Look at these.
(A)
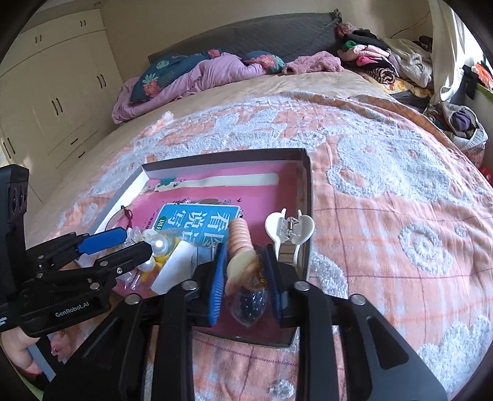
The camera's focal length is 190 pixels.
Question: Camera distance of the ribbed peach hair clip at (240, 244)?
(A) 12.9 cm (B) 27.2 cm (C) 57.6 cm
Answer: (A) 12.9 cm

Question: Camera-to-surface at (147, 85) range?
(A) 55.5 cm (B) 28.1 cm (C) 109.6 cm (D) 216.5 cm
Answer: (C) 109.6 cm

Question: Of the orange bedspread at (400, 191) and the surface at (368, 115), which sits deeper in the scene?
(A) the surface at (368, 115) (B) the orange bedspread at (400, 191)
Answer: (A) the surface at (368, 115)

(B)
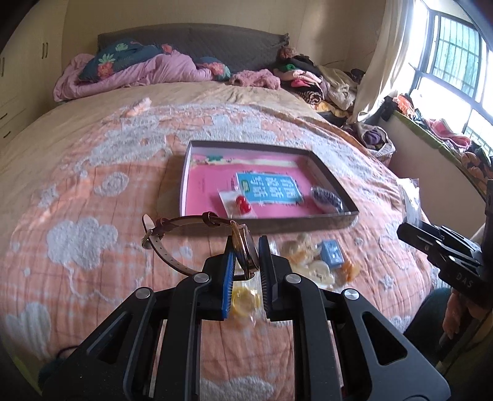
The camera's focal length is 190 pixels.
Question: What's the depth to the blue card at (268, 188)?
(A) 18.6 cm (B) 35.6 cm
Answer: (B) 35.6 cm

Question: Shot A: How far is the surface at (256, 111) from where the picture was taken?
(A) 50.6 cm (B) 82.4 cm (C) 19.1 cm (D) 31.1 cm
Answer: (A) 50.6 cm

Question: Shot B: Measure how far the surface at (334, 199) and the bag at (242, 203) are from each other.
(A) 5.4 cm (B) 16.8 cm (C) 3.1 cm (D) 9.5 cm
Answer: (B) 16.8 cm

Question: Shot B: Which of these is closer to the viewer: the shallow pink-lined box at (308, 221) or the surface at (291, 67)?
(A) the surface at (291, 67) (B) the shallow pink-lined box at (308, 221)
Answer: (B) the shallow pink-lined box at (308, 221)

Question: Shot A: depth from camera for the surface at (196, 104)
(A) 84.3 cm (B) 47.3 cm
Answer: (A) 84.3 cm

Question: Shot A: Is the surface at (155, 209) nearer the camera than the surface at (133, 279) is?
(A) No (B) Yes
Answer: (A) No

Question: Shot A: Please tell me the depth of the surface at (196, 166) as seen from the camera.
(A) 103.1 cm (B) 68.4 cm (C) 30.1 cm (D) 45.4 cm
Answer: (C) 30.1 cm

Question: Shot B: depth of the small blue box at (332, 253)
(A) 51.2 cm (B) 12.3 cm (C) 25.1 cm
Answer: (C) 25.1 cm

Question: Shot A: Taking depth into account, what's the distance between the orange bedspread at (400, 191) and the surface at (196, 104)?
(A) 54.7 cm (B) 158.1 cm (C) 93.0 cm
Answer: (C) 93.0 cm

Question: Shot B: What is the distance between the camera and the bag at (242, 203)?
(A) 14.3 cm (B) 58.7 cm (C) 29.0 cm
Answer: (C) 29.0 cm

